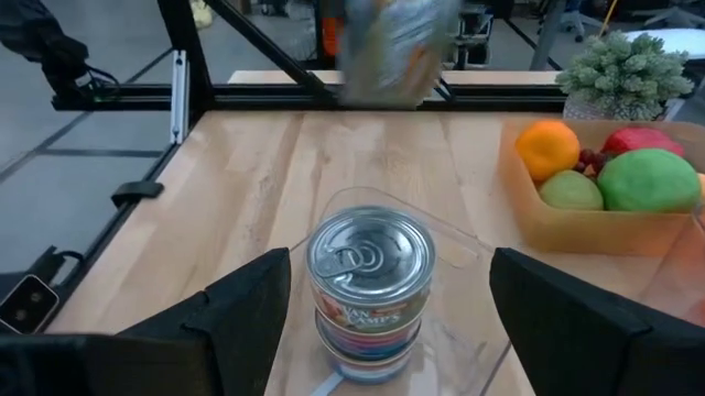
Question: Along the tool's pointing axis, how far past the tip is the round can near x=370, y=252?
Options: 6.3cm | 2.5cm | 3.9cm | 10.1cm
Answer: 10.1cm

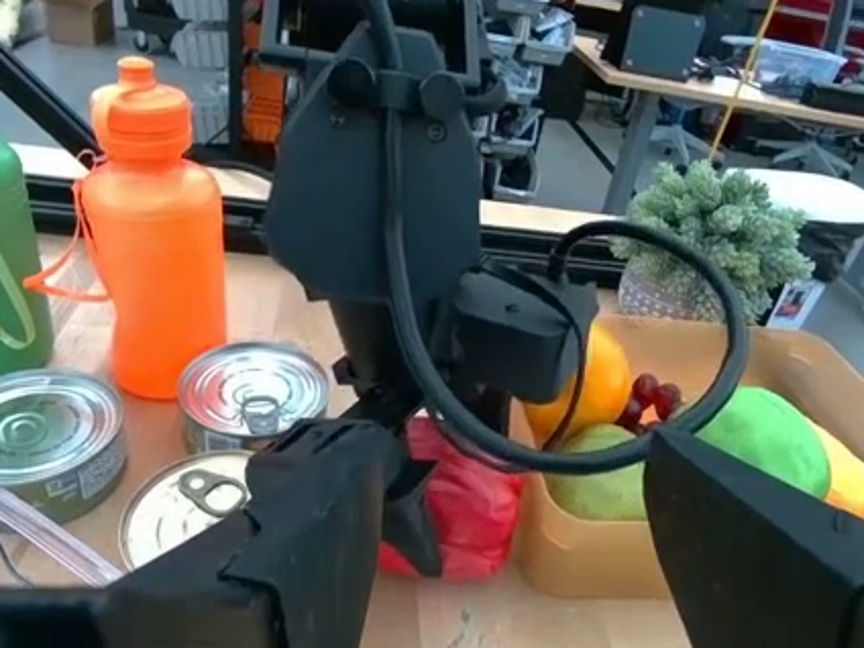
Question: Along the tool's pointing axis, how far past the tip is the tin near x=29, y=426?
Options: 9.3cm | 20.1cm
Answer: 20.1cm

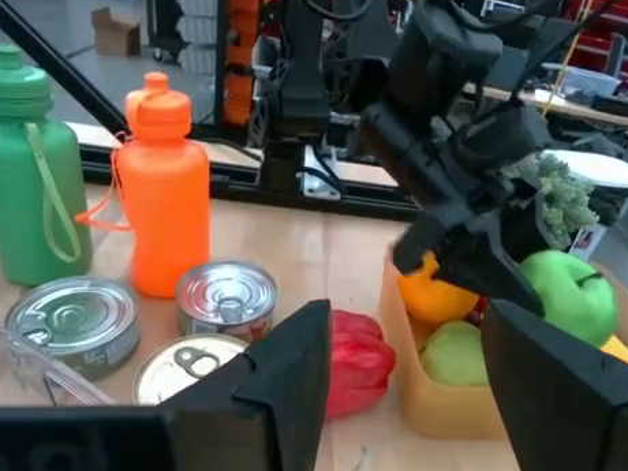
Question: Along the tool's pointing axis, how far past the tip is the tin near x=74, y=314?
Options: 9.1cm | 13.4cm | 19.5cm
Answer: 19.5cm

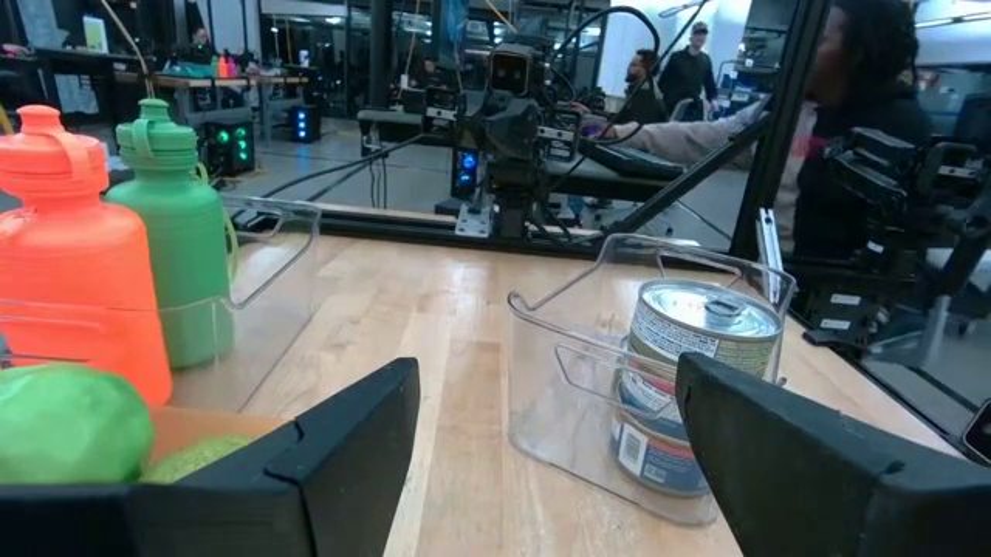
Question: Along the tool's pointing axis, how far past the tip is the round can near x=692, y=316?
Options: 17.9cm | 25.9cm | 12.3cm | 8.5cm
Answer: 17.9cm

